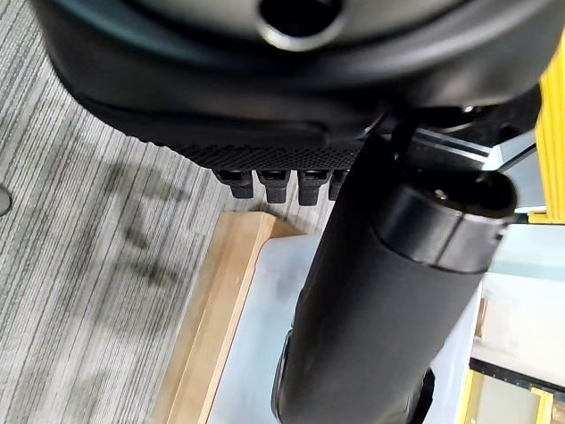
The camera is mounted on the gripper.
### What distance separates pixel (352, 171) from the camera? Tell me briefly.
Depth: 0.066 m.

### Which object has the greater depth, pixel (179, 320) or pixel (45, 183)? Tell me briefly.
Looks like pixel (179, 320).

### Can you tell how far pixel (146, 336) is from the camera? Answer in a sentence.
It's 0.588 m away.

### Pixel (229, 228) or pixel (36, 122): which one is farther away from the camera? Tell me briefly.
Farther: pixel (229, 228)

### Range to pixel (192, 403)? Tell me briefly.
0.519 m.

